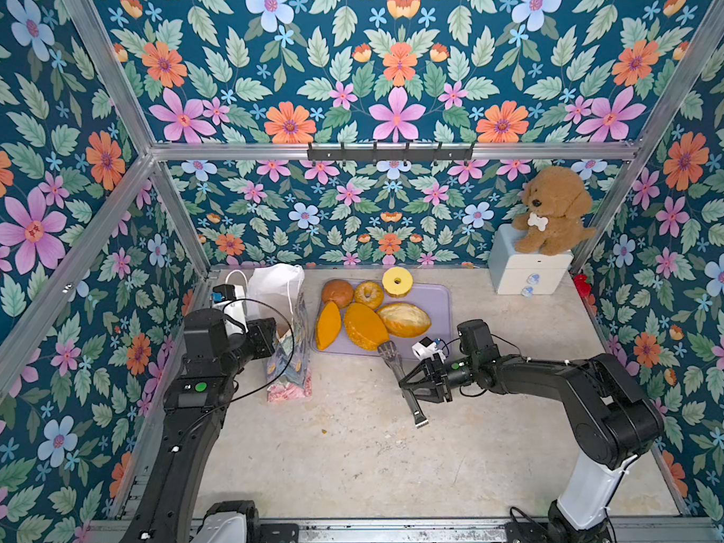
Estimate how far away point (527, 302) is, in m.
1.137
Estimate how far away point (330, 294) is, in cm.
110.0
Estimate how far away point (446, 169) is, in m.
1.013
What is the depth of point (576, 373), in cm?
53.4
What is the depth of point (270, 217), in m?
1.127
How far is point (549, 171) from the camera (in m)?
0.916
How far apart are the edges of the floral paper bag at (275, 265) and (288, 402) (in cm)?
33.5
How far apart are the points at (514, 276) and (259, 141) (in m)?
0.762
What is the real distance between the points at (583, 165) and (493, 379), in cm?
64.7
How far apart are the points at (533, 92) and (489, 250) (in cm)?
46.1
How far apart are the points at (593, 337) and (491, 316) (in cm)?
27.9
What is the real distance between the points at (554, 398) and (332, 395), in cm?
52.8
